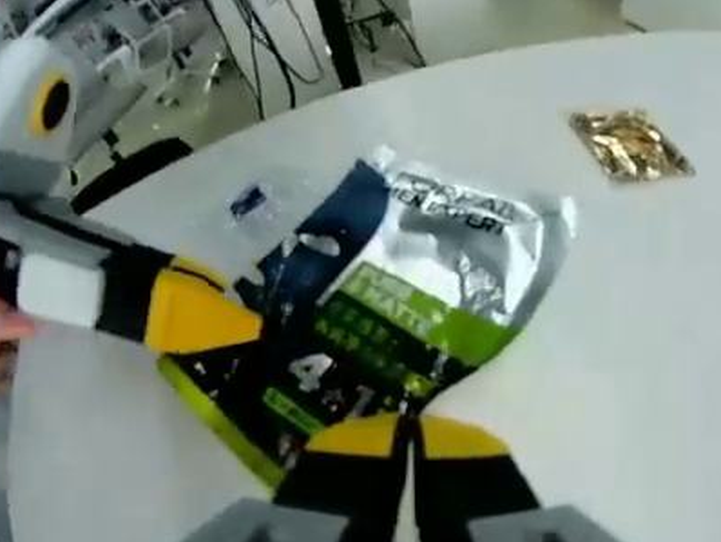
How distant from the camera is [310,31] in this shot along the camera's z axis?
136.1 cm

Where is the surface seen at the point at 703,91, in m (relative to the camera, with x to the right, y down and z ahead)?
(0.271, -0.141, 0.183)

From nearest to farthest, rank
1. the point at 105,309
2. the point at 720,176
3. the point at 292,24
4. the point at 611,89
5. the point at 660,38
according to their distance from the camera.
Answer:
the point at 105,309, the point at 720,176, the point at 611,89, the point at 660,38, the point at 292,24

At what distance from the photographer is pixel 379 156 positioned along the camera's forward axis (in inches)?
8.11

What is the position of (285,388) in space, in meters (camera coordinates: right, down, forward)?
(-0.029, 0.045, 0.139)

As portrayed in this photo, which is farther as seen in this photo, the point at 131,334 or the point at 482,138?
the point at 482,138

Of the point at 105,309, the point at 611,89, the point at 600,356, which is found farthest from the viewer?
the point at 611,89

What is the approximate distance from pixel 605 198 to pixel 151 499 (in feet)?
0.834

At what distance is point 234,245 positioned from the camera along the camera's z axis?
0.198 metres

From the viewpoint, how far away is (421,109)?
0.754ft

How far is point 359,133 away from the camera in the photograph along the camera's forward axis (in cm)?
22.9

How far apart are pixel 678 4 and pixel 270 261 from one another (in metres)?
2.594

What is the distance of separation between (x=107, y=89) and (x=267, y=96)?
2.638 ft

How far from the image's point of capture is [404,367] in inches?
5.30

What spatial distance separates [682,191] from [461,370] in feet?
0.505

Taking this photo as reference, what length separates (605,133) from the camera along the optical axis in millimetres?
180

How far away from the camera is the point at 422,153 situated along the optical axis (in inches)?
7.98

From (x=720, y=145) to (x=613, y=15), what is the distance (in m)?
2.826

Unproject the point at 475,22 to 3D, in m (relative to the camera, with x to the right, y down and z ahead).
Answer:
(0.526, -1.193, 1.479)

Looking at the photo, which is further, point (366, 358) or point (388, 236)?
point (388, 236)

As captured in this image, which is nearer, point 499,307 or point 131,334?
point 131,334

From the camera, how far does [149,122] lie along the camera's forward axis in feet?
7.653

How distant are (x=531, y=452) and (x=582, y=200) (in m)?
0.119
